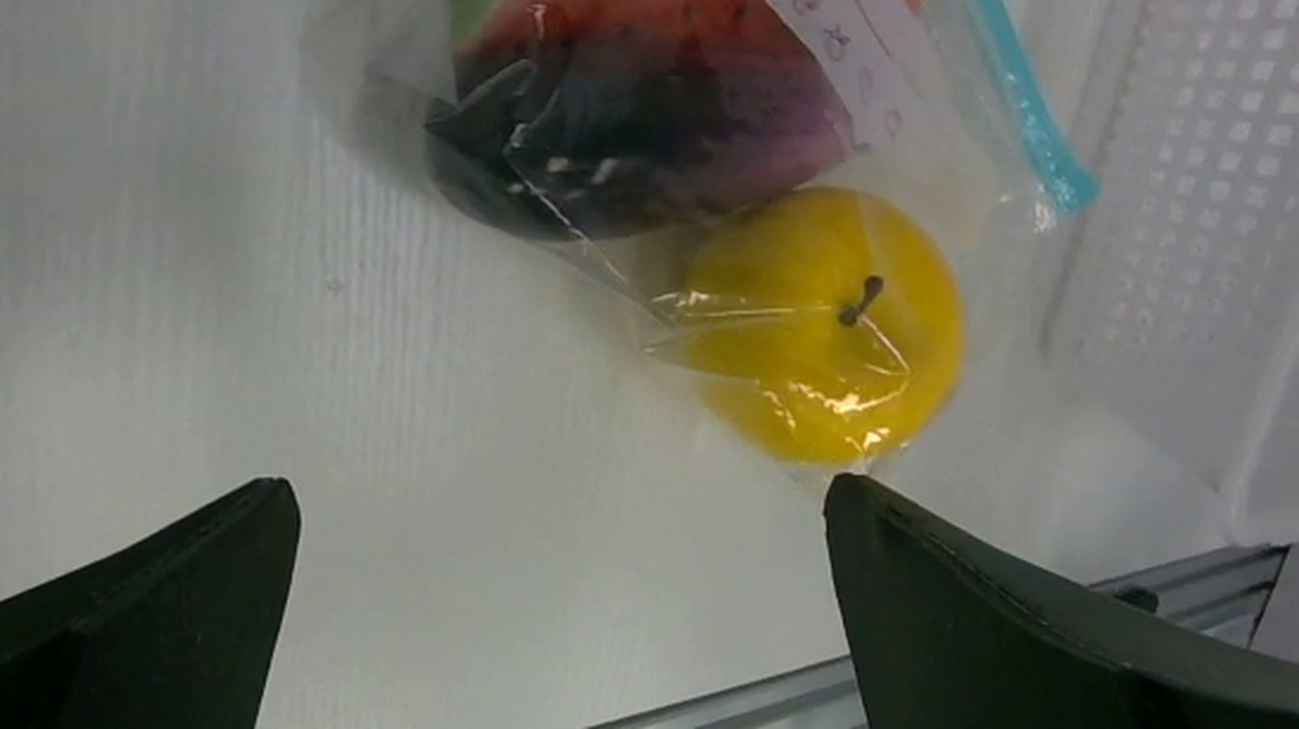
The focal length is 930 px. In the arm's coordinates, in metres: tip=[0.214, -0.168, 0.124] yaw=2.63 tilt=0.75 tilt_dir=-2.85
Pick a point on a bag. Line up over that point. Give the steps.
Bag: pixel (680, 72)
Where the gripper would land: (325, 331)
Error right in the image ≈ 0.080 m
Error up in the image ≈ 0.062 m
Image right, in the arm's axes = (cos(yaw), sin(yaw)) = (cos(2.63), sin(2.63)) = (-0.872, 0.490)
Image up, in the arm's axes = (-sin(yaw), cos(yaw)) = (-0.490, -0.872)
Move = error right × image right + error up × image up = 0.080 × (-0.872, 0.490) + 0.062 × (-0.490, -0.872) = (-0.100, -0.015) m
Goal = tip + move = (0.214, -0.168) + (-0.100, -0.015) = (0.114, -0.183) m
Length of the move = √((-0.100)² + (-0.015)²) = 0.101 m
Lined up already (within 0.02 m)? 0.101 ≥ 0.02, so no
